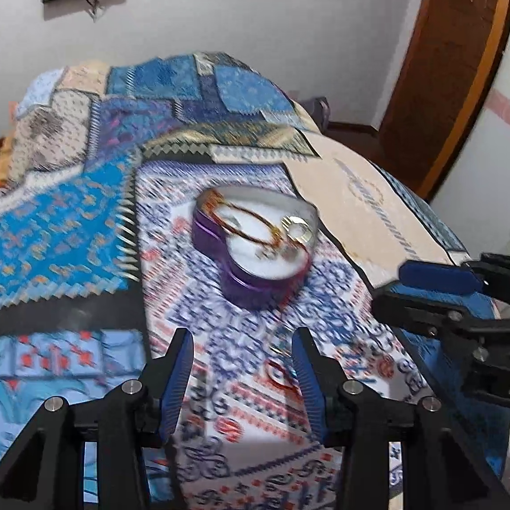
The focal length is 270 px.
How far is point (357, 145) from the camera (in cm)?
182.1
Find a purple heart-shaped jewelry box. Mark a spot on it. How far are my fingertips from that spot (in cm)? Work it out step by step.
Where the fingertips would meet: at (243, 337), depth ≈ 13.1 cm
Purple heart-shaped jewelry box: at (256, 265), depth ≈ 18.0 cm
Forward = object depth - fingertip depth = 18.0 - 13.1 = 4.9 cm
Right of the fingertips ≈ 0.9 cm
Down from the fingertips ≈ -3.6 cm
Straight-line distance = √(forward² + right² + down²) = √(4.9² + 0.9² + (-3.6)²) = 6.1 cm
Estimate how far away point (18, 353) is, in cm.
12.6
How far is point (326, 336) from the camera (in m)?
0.174
